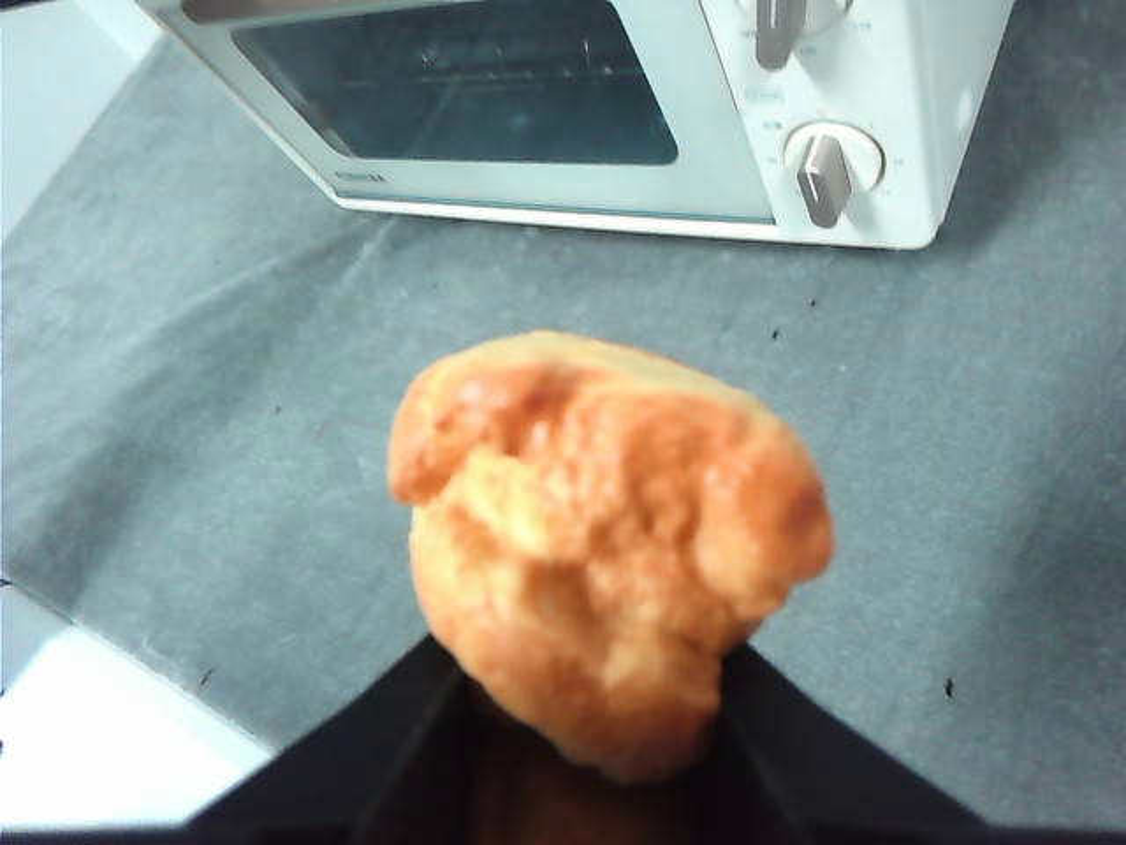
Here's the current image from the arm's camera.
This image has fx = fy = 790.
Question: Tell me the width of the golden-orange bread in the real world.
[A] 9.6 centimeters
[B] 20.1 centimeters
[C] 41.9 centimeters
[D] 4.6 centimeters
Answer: D

